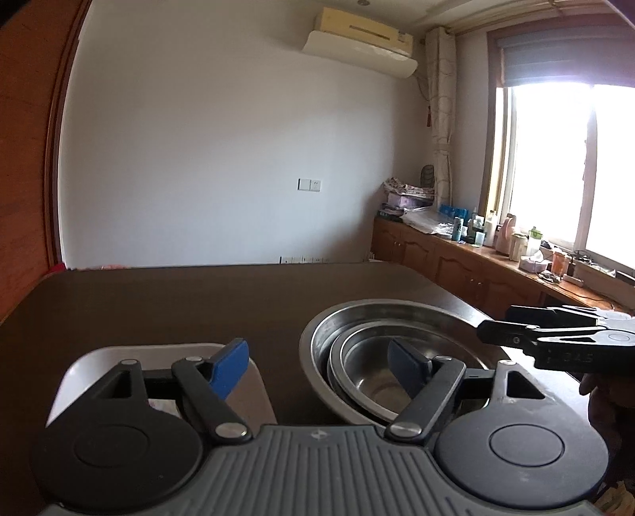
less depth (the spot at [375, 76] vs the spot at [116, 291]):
the spot at [116, 291]
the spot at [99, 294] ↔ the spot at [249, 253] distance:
1.77 m
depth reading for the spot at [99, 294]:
0.31 m
